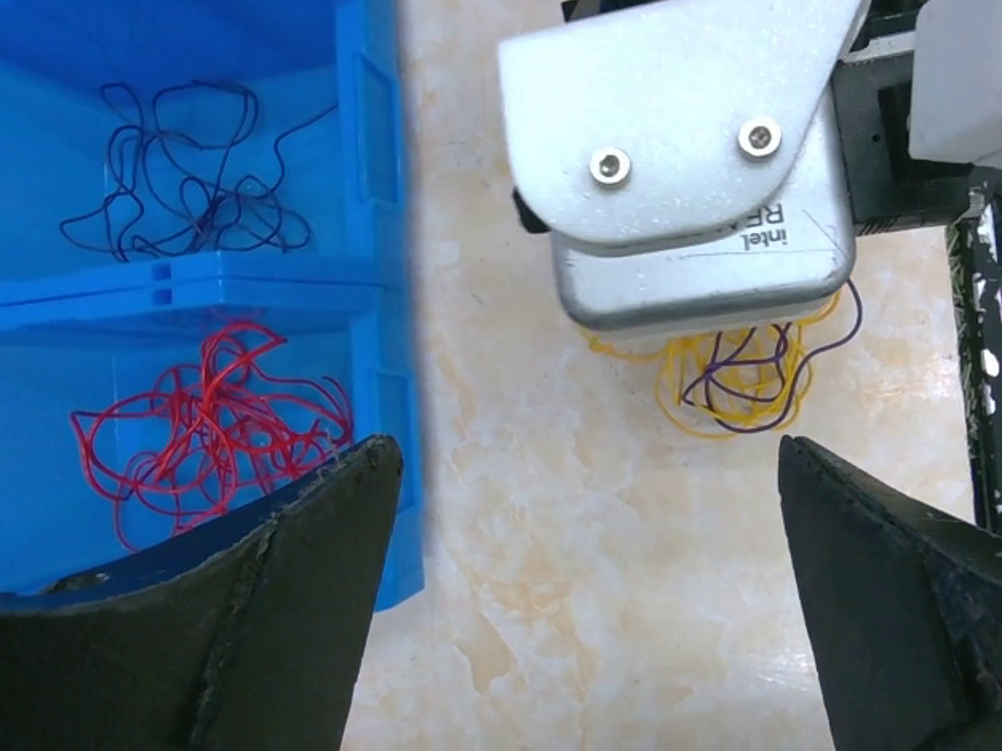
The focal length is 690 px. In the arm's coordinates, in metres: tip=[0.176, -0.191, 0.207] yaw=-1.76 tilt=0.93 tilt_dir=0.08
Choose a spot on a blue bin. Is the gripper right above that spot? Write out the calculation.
Blue bin: at (45, 328)
Spot straight below the gripper: (725, 412)
Error right in the picture ~ -0.295 m
Error up in the picture ~ 0.039 m
Picture right, in the arm's axes = (cos(yaw), sin(yaw)) = (cos(-1.76), sin(-1.76)) = (-0.188, -0.982)
Picture up, in the arm's axes = (-sin(yaw), cos(yaw)) = (0.982, -0.188)
Move = error right * picture right + error up * picture up = -0.295 * (-0.188, -0.982) + 0.039 * (0.982, -0.188) = (0.094, 0.282) m
Target = tip + move = (0.176, -0.191) + (0.094, 0.282) = (0.270, 0.091) m
Distance to move = sqrt(0.094**2 + 0.282**2) = 0.297 m
Lined up (within 0.02 m)? 0.297 >= 0.02, so no
